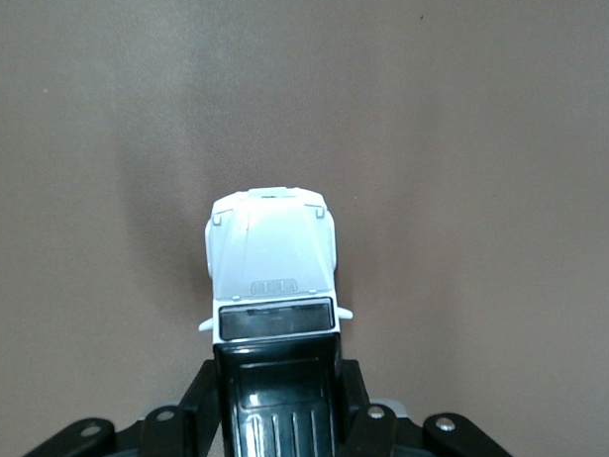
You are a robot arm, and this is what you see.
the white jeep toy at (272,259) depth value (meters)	0.142
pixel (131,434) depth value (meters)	0.114
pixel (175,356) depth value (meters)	0.173
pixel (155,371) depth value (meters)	0.172
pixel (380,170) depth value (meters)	0.177
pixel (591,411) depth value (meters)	0.199
